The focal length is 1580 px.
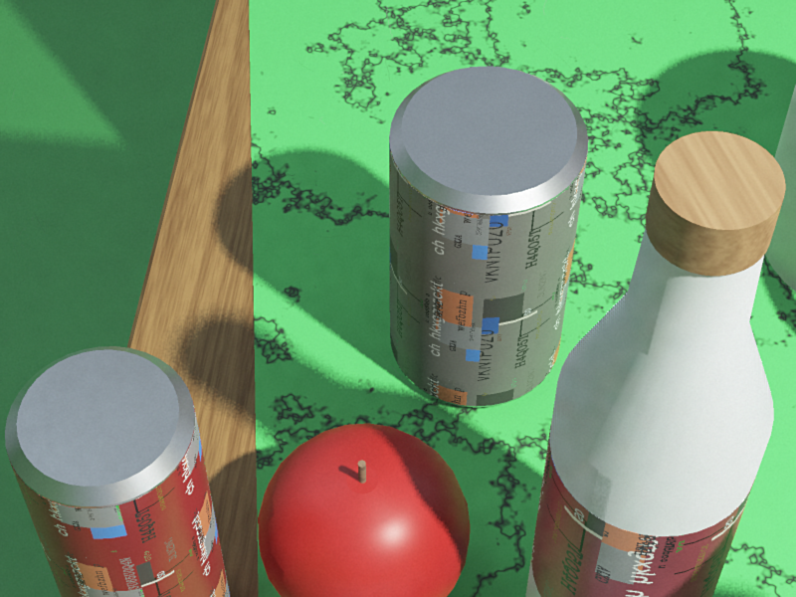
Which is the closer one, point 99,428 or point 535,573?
point 99,428

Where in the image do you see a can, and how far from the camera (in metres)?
[482,231], 0.511 metres

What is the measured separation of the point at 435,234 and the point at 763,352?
0.167 m

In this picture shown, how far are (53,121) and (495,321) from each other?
1043 mm

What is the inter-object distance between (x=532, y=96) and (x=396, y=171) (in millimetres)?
54

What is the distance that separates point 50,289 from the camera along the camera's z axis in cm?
139.3

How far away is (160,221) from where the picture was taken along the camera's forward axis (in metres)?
0.657

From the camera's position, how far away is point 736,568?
560 millimetres

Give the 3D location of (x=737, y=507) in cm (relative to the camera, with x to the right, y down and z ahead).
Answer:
(9.6, 5.9, 44.4)

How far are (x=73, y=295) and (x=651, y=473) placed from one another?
1035 millimetres

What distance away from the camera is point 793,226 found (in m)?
0.614

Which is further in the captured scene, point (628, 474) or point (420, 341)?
point (420, 341)

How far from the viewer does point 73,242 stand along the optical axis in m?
1.424

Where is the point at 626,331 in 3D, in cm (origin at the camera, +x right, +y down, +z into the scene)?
(5.8, 0.9, 40.4)

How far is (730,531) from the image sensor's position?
0.457 metres

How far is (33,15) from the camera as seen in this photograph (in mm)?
1600

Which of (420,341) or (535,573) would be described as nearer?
(535,573)

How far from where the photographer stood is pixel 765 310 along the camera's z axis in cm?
62.7
